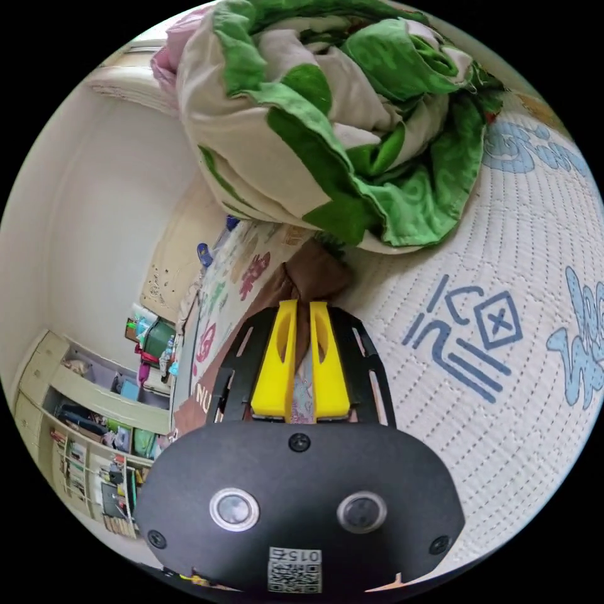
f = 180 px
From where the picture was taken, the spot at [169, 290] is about 201.3 centimeters away.
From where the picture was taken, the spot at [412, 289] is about 15.1 centimeters away.
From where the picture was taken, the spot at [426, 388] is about 10.9 centimeters away.
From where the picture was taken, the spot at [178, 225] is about 177.3 centimeters away.
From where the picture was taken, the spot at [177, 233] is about 180.7 centimeters away.
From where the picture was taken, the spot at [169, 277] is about 195.8 centimeters away.
